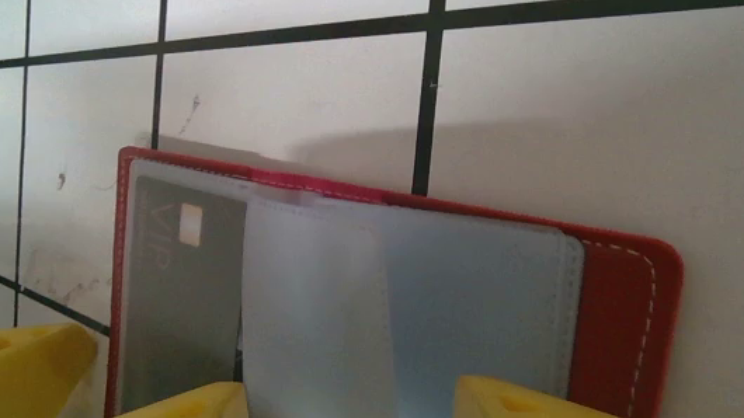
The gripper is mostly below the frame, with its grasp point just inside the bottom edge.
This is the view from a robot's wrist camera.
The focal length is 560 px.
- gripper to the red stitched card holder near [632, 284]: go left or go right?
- The red stitched card holder near [632, 284]? right.
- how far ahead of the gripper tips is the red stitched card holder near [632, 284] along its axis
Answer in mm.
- The red stitched card holder near [632, 284]: 10 mm.
